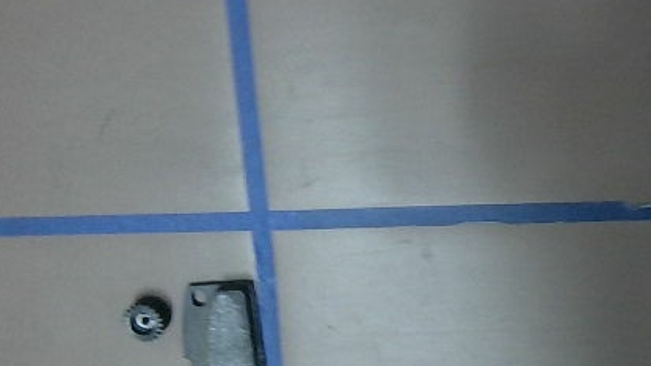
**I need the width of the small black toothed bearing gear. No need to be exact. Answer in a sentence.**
The physical width of the small black toothed bearing gear comes out to 23 mm.

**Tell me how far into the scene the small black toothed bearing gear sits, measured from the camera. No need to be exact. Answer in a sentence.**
The camera is separated from the small black toothed bearing gear by 367 mm.

